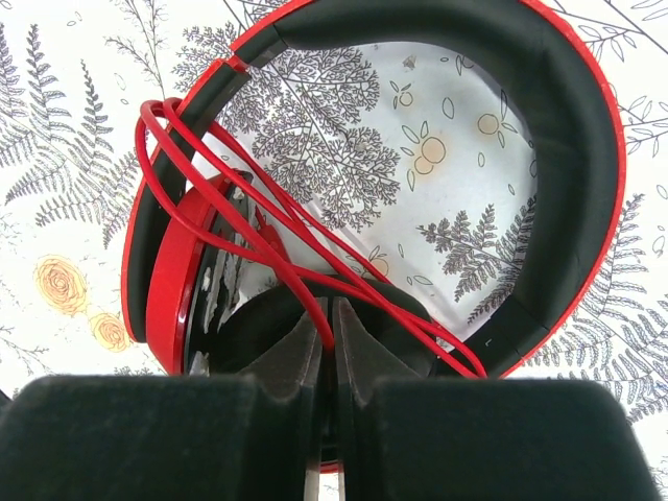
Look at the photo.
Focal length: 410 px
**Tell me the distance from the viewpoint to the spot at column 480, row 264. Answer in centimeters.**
19 cm.

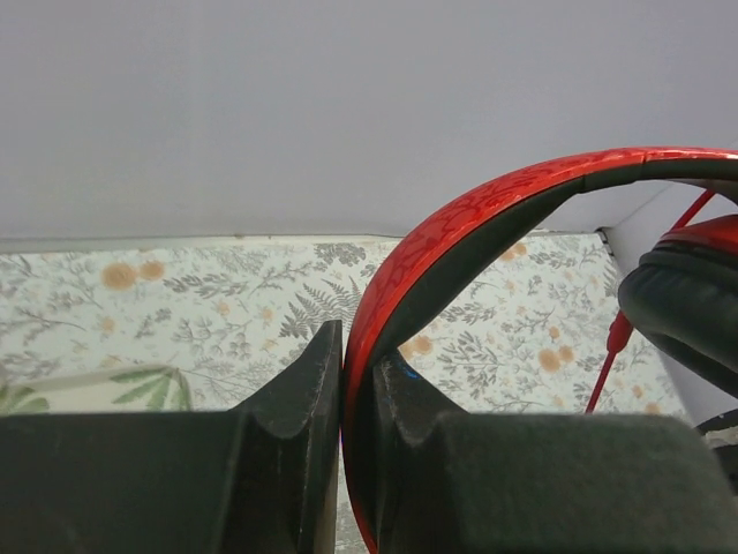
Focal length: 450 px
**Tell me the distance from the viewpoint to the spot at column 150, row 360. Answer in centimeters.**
54 cm.

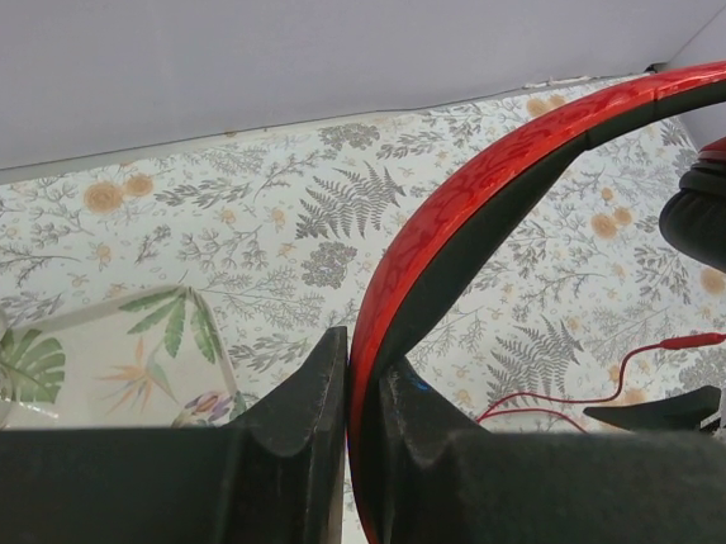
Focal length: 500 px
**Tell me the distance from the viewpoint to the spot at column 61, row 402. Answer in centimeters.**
47 cm.

